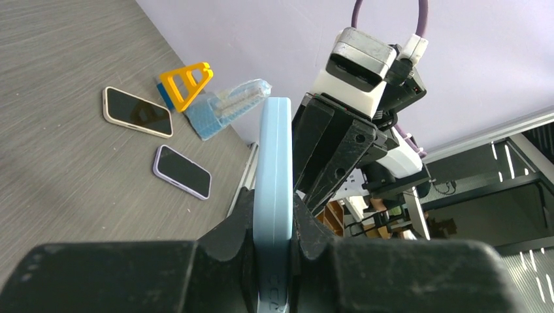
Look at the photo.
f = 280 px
**Question:** what is distance of pixel (275, 267) to the camera
[cm] Round it. Leave out the unit.
**Answer:** 9

**Question:** Which is at less depth: pixel (134, 94) or pixel (53, 184)?
**Answer:** pixel (53, 184)

**Question:** Depth ordering question: pixel (236, 58) in front of pixel (341, 120) relative to the camera? (yes/no)
**Answer:** No

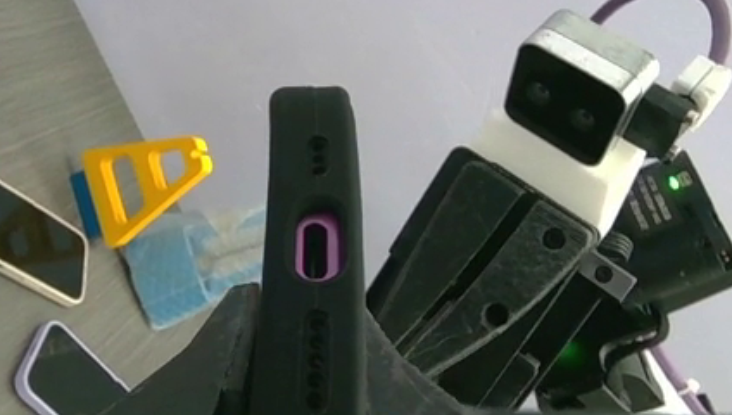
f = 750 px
**Question:** what is distance of pixel (296, 208) to the camera
[cm] Round it. Leave out the unit.
**Answer:** 10

**Question:** Which is at less depth: pixel (605, 204) or pixel (176, 33)?
**Answer:** pixel (605, 204)

**Question:** Depth ordering question: pixel (259, 73) in front of pixel (679, 263) relative to the camera? (yes/no)
**Answer:** No

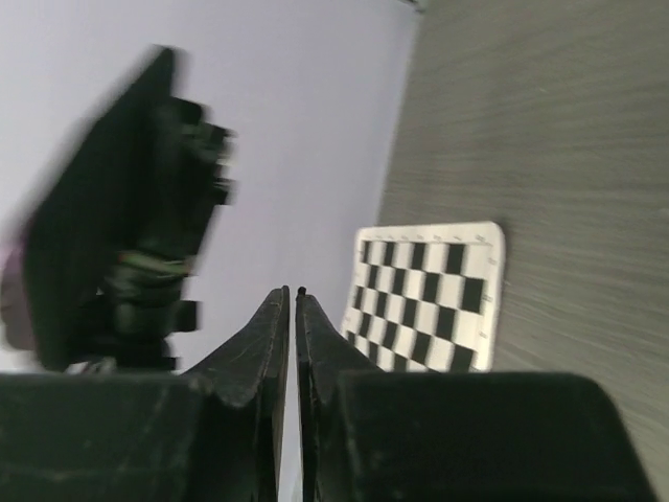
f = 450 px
**Question:** what is distance of pixel (479, 199) to the camera
[cm] Round it. Leave out the unit.
**Answer:** 51

**Question:** Which is at less depth: pixel (460, 304) or pixel (641, 397)?
**Answer:** pixel (641, 397)

**Question:** Depth ordering question: pixel (545, 472) in front of pixel (545, 248) relative to the camera? (yes/no)
**Answer:** Yes

